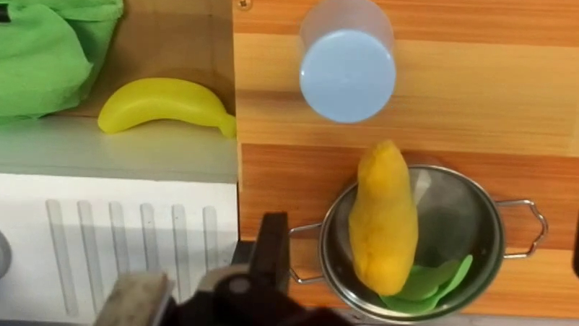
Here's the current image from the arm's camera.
[INFO] range to the pot at (453,213): 28.2 cm
[INFO] range to the bench at (533,75): 26.5 cm
[INFO] depth at the green leaf at (428,289): 27.2 cm
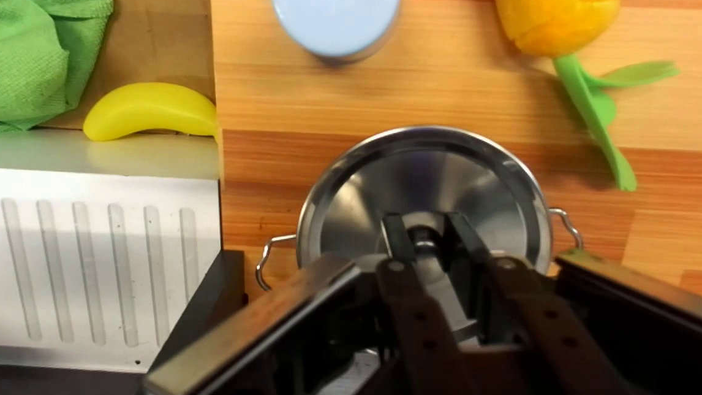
[INFO] range to the silver lid at (422,173): 17.2 cm
[INFO] range to the surface at (222,65): 20.5 cm
[INFO] depth at the surface at (395,168): 17.2 cm
